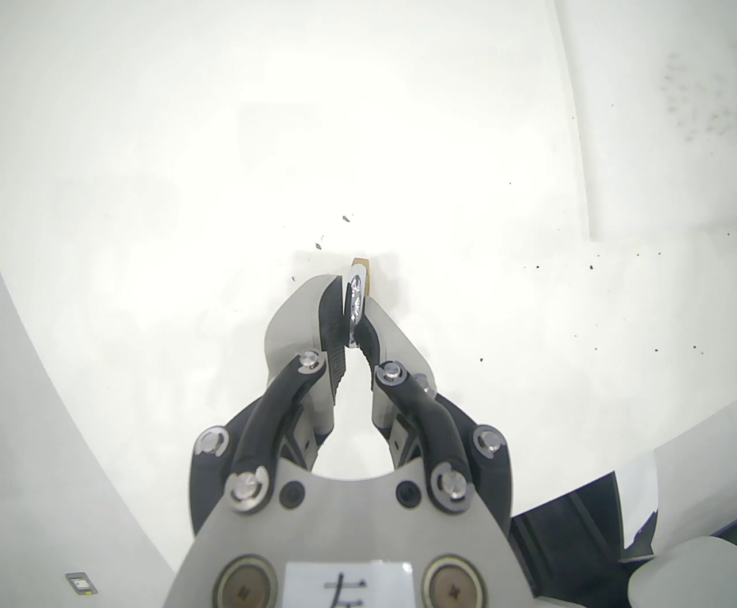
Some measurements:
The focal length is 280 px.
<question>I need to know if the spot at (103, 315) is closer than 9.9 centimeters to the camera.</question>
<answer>No.</answer>
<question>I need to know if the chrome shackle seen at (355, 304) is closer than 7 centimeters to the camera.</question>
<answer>No.</answer>
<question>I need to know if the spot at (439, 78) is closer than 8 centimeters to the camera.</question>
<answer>No.</answer>
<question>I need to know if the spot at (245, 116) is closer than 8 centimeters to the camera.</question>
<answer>No.</answer>
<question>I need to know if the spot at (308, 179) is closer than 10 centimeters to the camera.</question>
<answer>No.</answer>
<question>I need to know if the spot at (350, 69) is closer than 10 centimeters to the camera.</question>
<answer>No.</answer>
